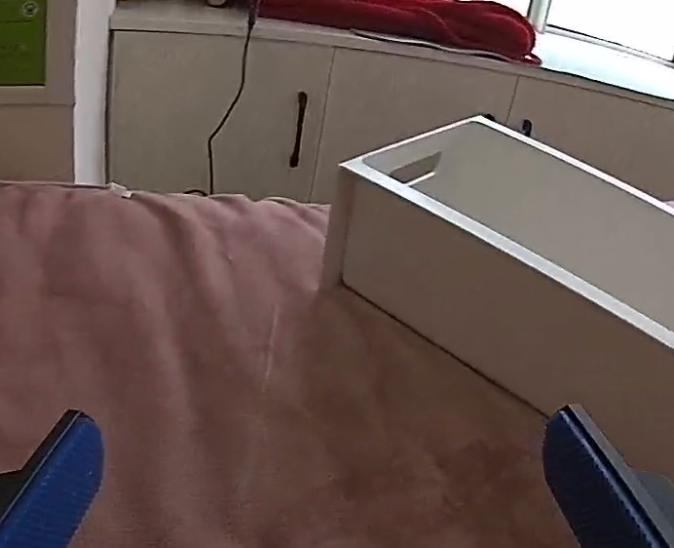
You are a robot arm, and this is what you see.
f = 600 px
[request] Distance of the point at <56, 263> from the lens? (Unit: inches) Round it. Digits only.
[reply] 16
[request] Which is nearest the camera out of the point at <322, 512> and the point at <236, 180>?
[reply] point at <322, 512>
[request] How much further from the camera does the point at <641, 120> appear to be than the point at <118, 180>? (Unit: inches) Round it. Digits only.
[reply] 7
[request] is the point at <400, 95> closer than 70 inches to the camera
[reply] Yes
